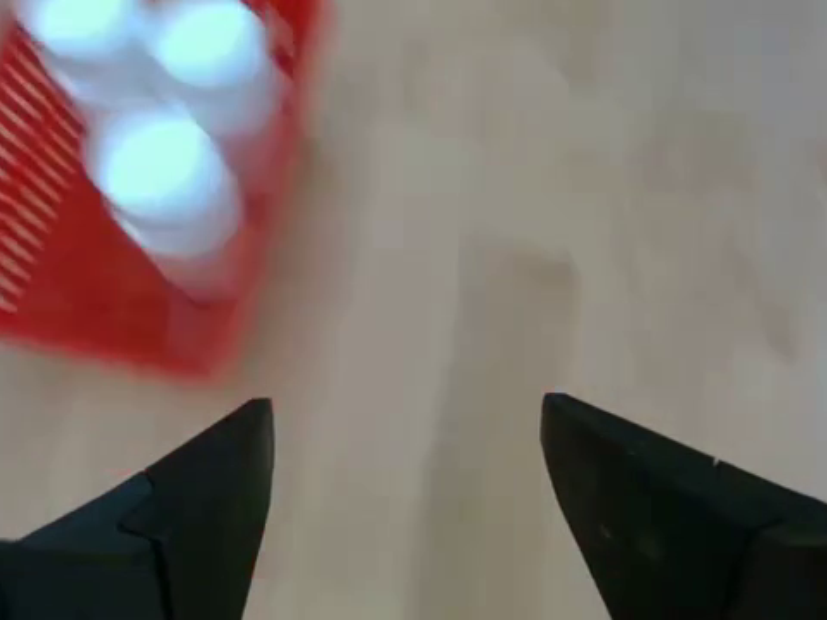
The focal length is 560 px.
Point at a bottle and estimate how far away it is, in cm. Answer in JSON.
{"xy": [159, 171], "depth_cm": 16.0}
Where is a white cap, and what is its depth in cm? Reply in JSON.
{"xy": [81, 28], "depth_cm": 17.4}
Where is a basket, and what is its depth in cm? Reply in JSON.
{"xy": [12, 266], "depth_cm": 21.5}
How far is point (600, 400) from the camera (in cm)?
21.8
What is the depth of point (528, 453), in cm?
21.1
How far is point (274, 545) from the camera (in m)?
0.20
